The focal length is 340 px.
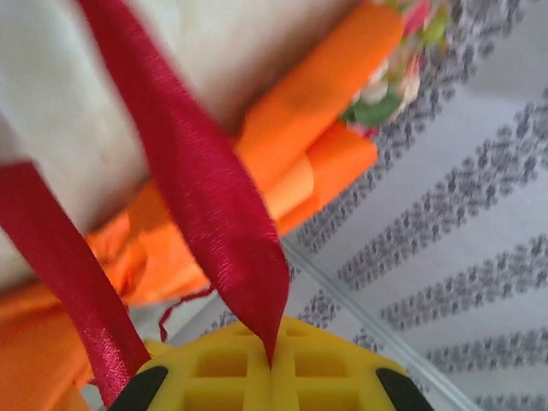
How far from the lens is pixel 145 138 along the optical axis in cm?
8.9

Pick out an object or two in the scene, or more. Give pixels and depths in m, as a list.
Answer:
- ribbon (206, 197): 0.081 m
- narrow orange paper cone (317, 103): 0.198 m

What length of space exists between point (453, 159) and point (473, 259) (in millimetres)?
181

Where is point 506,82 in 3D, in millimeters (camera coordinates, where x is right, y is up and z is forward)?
(251, 132, 350)

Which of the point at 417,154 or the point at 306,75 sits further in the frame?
the point at 417,154

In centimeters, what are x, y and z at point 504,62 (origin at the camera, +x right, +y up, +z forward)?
(24.2, 14.9, 34.1)

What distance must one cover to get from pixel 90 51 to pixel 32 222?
65mm

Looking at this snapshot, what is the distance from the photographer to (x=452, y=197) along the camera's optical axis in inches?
18.94

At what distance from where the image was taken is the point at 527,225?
0.43 meters

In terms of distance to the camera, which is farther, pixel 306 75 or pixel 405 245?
pixel 405 245

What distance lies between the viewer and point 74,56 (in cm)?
11.9

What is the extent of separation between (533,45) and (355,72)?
0.24 metres

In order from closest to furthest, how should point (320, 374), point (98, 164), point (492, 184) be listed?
point (320, 374) → point (98, 164) → point (492, 184)

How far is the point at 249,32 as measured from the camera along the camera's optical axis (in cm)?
18.8

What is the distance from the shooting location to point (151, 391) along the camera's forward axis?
57 millimetres

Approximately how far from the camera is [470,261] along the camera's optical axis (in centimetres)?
53.1

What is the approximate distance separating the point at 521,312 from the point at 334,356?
1.994 ft

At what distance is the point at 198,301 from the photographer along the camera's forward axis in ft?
2.13
